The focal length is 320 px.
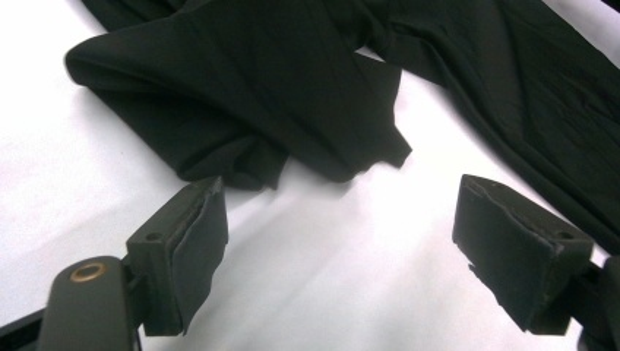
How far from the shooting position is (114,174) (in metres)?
0.127

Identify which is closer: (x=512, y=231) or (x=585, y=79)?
(x=512, y=231)

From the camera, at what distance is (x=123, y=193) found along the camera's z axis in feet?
0.425

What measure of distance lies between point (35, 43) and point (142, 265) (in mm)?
152

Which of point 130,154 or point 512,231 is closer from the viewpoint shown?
point 512,231

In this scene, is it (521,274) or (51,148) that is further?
(51,148)

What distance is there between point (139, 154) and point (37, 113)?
0.200 ft

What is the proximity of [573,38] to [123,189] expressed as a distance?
1.284ft

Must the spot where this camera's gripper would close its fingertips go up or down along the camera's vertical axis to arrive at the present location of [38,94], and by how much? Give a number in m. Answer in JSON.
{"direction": "up", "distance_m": 0.042}

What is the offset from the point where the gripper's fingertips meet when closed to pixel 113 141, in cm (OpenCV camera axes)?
(-8.3, -1.9, 0.3)

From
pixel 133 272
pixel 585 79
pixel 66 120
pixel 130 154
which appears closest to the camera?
pixel 133 272

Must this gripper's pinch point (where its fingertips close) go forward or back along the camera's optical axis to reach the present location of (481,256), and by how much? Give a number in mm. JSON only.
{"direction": "back", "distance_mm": 30}

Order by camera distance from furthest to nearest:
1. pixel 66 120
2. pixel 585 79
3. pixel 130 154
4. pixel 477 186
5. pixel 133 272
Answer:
pixel 585 79 → pixel 66 120 → pixel 130 154 → pixel 477 186 → pixel 133 272

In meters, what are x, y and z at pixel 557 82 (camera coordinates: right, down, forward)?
(0.230, -0.085, 0.290)

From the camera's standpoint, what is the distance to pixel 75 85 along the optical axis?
143 mm

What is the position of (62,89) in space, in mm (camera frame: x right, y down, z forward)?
(-112, -39, 142)

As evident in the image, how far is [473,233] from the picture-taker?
86 millimetres

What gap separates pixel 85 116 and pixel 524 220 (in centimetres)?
15.5

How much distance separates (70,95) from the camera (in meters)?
0.141

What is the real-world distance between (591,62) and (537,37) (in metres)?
0.052

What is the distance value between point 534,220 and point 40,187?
16.5 centimetres

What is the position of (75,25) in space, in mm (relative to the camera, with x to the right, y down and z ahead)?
(-118, -75, 158)

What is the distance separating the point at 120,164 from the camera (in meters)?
0.120

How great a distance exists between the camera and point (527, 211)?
0.241 ft

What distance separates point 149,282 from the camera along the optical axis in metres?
0.062

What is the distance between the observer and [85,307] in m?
0.050

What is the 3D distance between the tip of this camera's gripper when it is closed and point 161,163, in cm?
6.6
